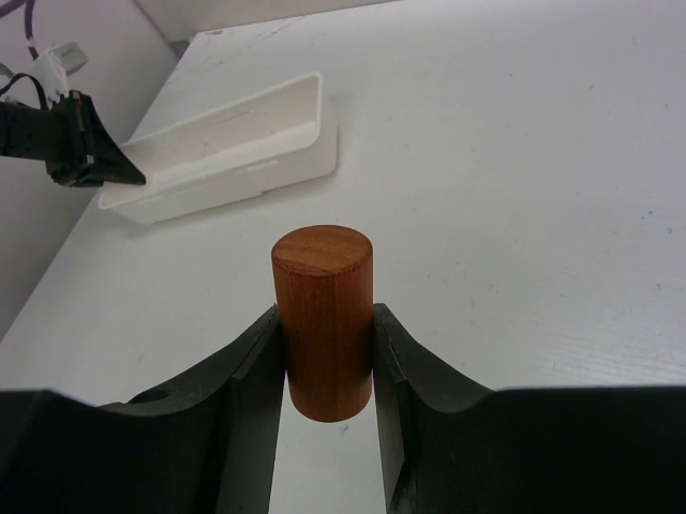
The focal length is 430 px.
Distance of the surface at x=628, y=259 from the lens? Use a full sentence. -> The camera is separated from the surface at x=628, y=259 by 29.9 centimetres.
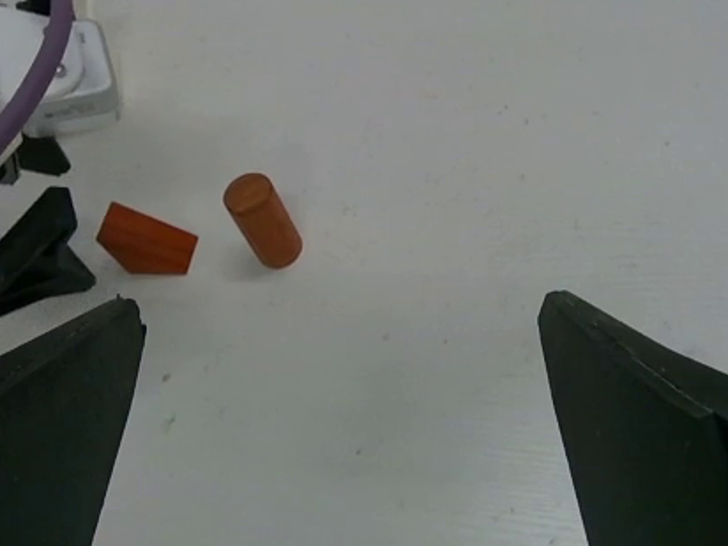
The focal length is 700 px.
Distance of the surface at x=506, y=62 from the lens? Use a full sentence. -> The camera is separated from the surface at x=506, y=62 by 46.8 centimetres.
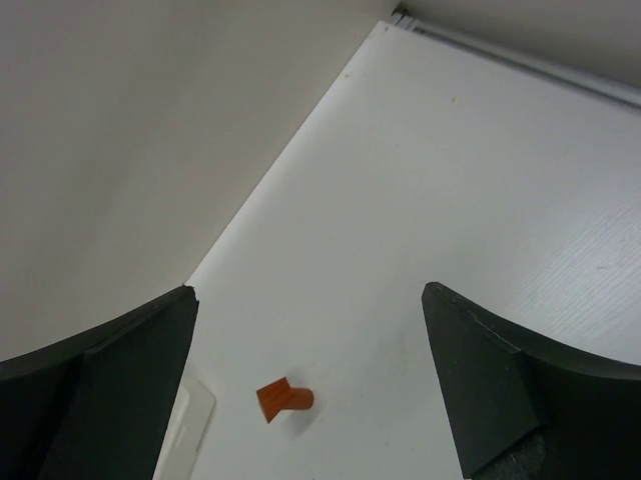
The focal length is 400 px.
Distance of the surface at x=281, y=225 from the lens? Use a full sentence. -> The camera is separated from the surface at x=281, y=225 by 69.6 centimetres.
